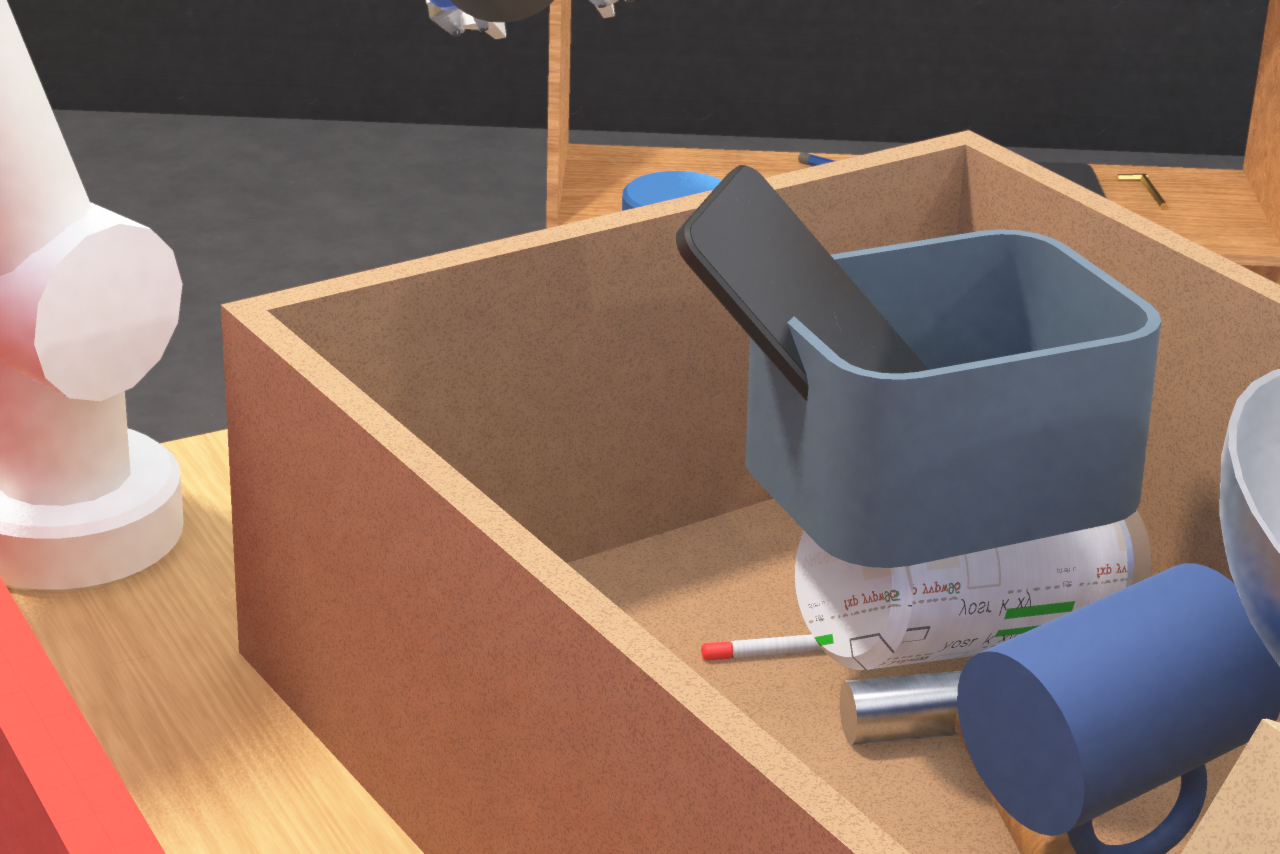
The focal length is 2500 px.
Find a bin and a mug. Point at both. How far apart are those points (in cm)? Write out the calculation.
Bin: at (966, 422), depth ≈ 96.6 cm
Mug: at (1118, 706), depth ≈ 88.9 cm
Gap across the image ≈ 11.0 cm
Depth gap = 96.6 - 88.9 = 7.7 cm
Straight-line distance = √(gap across the image² + depth gap²) = √(11.0² + 7.7²) = 13.4 cm
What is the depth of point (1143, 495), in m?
1.161
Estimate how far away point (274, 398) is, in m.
1.000
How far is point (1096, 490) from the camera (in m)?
1.007
